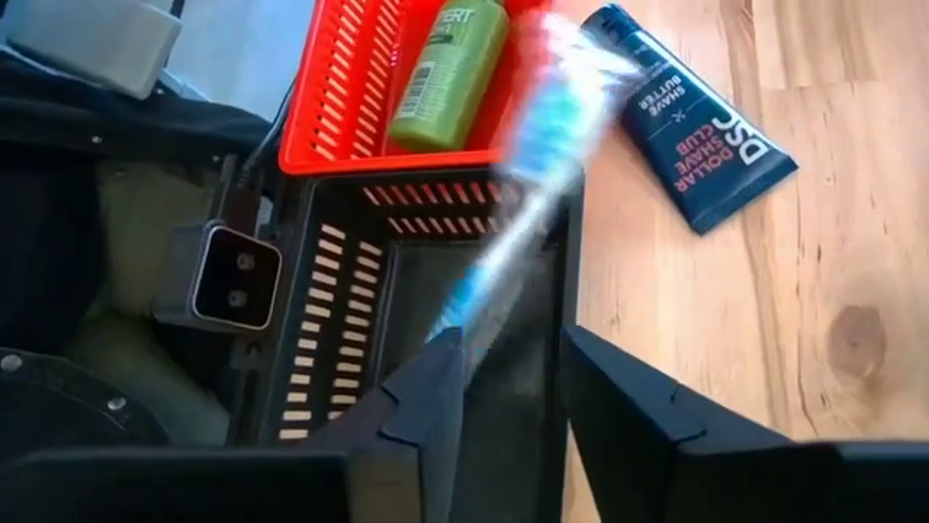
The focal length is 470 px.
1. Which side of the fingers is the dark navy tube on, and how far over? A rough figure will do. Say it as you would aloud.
Eighty-eight millimetres to the right.
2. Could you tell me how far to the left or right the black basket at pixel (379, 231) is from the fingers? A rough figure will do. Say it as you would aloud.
Fifty-five millimetres to the left.
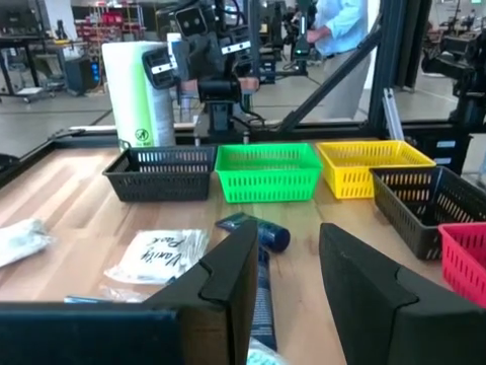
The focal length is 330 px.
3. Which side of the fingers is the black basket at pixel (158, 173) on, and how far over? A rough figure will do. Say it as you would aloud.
One hundred fifty-five millimetres to the left.
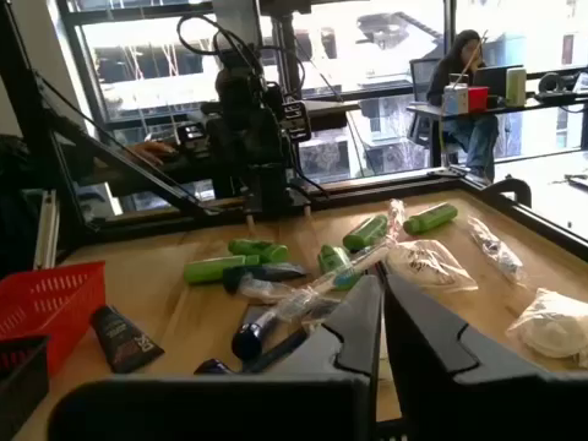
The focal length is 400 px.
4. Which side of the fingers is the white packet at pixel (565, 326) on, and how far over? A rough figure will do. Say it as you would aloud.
One hundred seventy-four millimetres to the right.
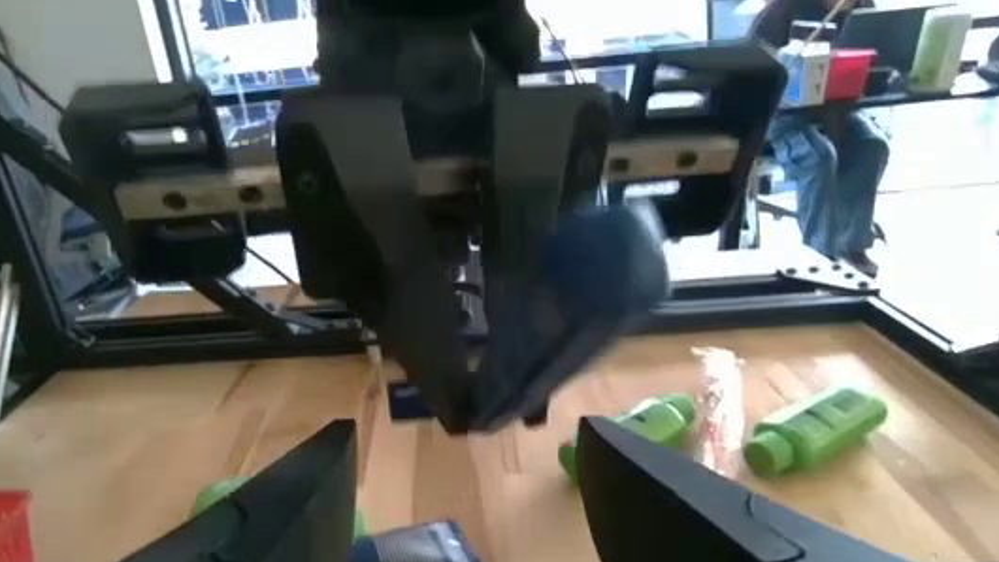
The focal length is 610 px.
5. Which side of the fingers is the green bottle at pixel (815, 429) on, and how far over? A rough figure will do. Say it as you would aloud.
Two hundred twenty-three millimetres to the right.
